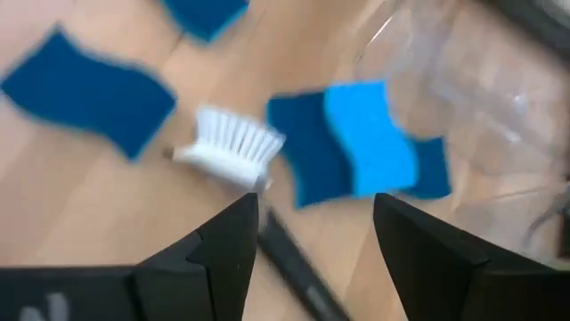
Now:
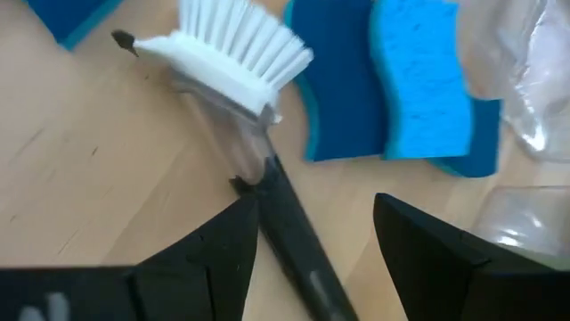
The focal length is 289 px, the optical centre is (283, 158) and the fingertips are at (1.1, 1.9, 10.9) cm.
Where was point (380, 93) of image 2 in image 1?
[340, 151]
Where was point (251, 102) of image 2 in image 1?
[248, 179]
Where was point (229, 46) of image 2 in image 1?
[229, 145]
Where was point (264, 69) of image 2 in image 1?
[254, 154]
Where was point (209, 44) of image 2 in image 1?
[217, 146]
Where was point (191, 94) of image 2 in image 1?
[212, 179]
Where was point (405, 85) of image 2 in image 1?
[355, 143]
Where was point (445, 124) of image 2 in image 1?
[392, 165]
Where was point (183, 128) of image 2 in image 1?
[209, 201]
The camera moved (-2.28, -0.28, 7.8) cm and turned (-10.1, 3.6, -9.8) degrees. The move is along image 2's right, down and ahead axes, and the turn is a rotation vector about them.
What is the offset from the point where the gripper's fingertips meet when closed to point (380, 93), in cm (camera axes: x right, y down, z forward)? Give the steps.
Match in image 1: (340, 151)
Lens distortion: small
Without the rotation = (340, 151) rotated by (10.1, -3.6, 9.8) degrees = (327, 108)
Disparity in x = 327 - 380 = -53 px
Pixels from centre = 327 - 283 = 44 px
Depth = (focal length × move right - pixels from centre × move ahead) / disparity = (289 × (-2.28) - 44 × 7.8) / (-53) = (-658.92 - 343.2) / (-53) = -1002.12 / (-53) = 18.9 cm
Right of the camera = (x - centre x) × depth / focal length = (380 - 283) × 18.9 / 289 = 6.3 cm
Down from the camera = (y - centre y) × depth / focal length = (93 - 158) × 18.9 / 289 = -4.3 cm
Offset = (right, down, depth) - fingertips = (6.3, -4.3, 18.9) - (1.1, 1.9, 10.9) = (5.2, -6.2, 8.0) cm
Between the fingers? no
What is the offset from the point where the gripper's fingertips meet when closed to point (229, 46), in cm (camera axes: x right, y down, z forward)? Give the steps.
Match in image 1: (229, 145)
Lens distortion: small
Without the rotation = (229, 145) rotated by (10.1, -3.6, 9.8) degrees = (216, 82)
Disparity in y = 82 - 46 = 36 px
Pixels from centre = 82 - 158 = -76 px
Depth = (focal length × move down - pixels from centre × move ahead) / disparity = (289 × (-0.28) - (-76) × 7.8) / 36 = (-80.92 - (-592.8)) / 36 = 511.88 / 36 = 14.2 cm
Right of the camera = (x - centre x) × depth / focal length = (229 - 283) × 14.2 / 289 = -2.7 cm
Down from the camera = (y - centre y) × depth / focal length = (46 - 158) × 14.2 / 289 = -5.5 cm
Offset = (right, down, depth) - fingertips = (-2.7, -5.5, 14.2) - (1.1, 1.9, 10.9) = (-3.8, -7.4, 3.3) cm
Between the fingers? no
